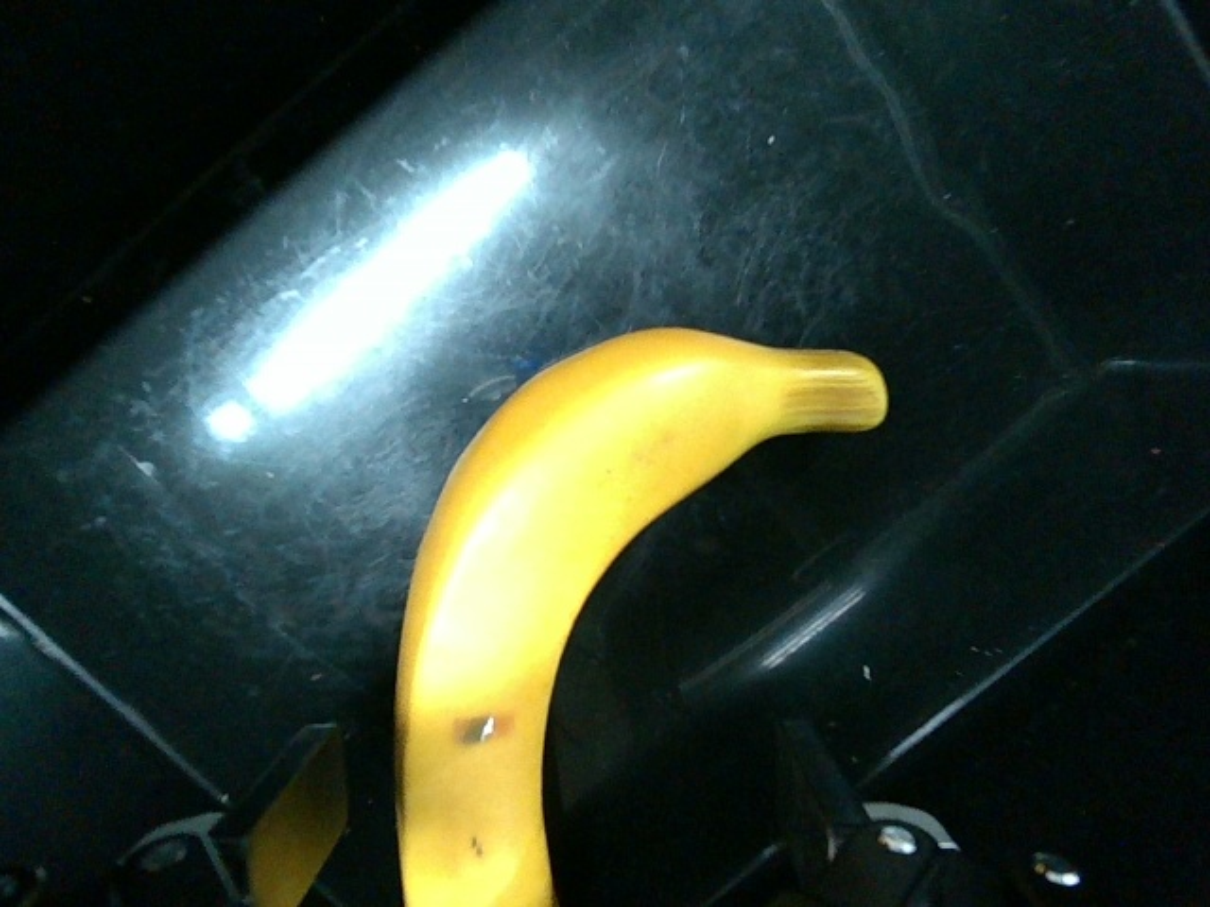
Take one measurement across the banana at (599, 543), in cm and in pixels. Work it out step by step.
Physical span ≈ 12.6 cm
Endpoints: (399, 841), (737, 340)
Apparent span = sqrt((737 - 399)^2 + (841 - 340)^2) = 604 px
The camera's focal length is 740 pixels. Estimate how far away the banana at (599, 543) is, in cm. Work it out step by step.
Depth = focal length * physical span / apparent span = 740 * 12.6 / 604 = 15.4 cm
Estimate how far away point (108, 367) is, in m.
0.16
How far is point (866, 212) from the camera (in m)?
0.17
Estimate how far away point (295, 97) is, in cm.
15.7
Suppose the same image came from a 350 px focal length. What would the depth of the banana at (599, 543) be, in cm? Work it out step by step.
Depth = focal length * physical span / apparent span = 350 * 12.6 / 604 = 7.3 cm
